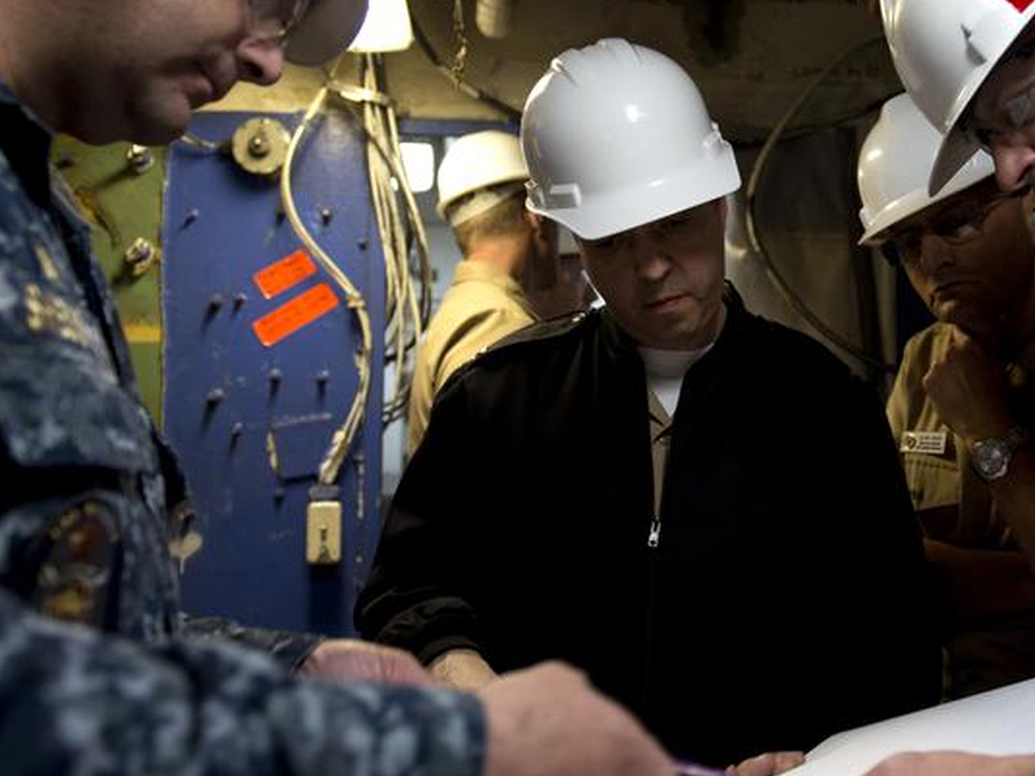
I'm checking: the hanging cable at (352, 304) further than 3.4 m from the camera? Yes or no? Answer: No
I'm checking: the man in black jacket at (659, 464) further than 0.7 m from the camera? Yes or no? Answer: Yes
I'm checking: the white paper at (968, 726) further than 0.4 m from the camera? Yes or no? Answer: Yes
